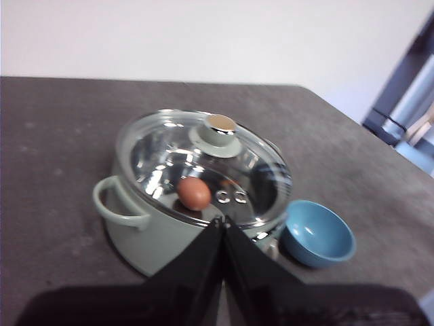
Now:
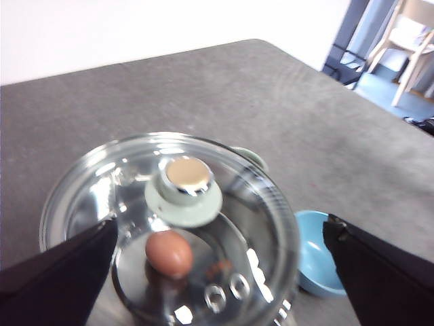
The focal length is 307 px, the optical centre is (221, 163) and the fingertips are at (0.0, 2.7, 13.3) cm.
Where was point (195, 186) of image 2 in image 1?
[224, 130]
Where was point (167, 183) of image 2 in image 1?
[206, 125]
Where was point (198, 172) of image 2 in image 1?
[228, 125]
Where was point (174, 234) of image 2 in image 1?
[199, 180]
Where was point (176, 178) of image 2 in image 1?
[213, 123]
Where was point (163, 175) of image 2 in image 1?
[204, 121]
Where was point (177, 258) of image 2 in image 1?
[199, 195]
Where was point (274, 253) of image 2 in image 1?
[272, 201]
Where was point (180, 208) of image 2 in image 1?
[210, 145]
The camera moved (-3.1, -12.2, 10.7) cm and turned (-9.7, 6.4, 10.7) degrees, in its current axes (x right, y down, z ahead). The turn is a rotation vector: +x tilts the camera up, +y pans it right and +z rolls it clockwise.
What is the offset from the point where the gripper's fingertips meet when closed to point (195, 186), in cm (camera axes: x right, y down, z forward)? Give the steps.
In image 1: (224, 130)
Lens distortion: small
With the camera's turn undone = (224, 130) rotated by (9.7, -6.4, -10.7) degrees = (178, 79)
Disparity in y = 79 − 186 = -107 px
Pixels from centre = 79 − 163 = -84 px
Depth = (focal length × move down − pixels from centre × move ahead) / disparity = (307 × (-12.2) − (-84) × 10.7) / (-107) = (-3745.4 − (-898.8)) / (-107) = -2846.6 / (-107) = 26.6 cm
Right of the camera = (x − centre x) × depth / focal length = (195 − 221) × 26.6 / 307 = -2.3 cm
Down from the camera = (y − centre y) × depth / focal length = (186 − 163) × 26.6 / 307 = 2.0 cm
From the fingertips = (right, down, depth) − fingertips = (-2.3, 2.0, 26.6) − (0.0, 2.7, 13.3) = (-2.3, -0.7, 13.3) cm
Would the fingertips close on that exact spot? no
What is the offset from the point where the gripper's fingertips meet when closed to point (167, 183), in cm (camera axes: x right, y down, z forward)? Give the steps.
In image 1: (206, 125)
Lens distortion: small
With the camera's turn undone = (206, 125) rotated by (9.7, -6.4, -10.7) degrees = (158, 77)
Disparity in y = 77 − 183 = -106 px
Pixels from centre = 77 − 163 = -86 px
Depth = (focal length × move down − pixels from centre × move ahead) / disparity = (307 × (-12.2) − (-86) × 10.7) / (-106) = (-3745.4 − (-920.2)) / (-106) = -2825.2 / (-106) = 26.7 cm
Right of the camera = (x − centre x) × depth / focal length = (167 − 221) × 26.7 / 307 = -4.7 cm
Down from the camera = (y − centre y) × depth / focal length = (183 − 163) × 26.7 / 307 = 1.7 cm
From the fingertips = (right, down, depth) − fingertips = (-4.7, 1.7, 26.7) − (0.0, 2.7, 13.3) = (-4.7, -1.0, 13.4) cm
Would the fingertips close on that exact spot? no
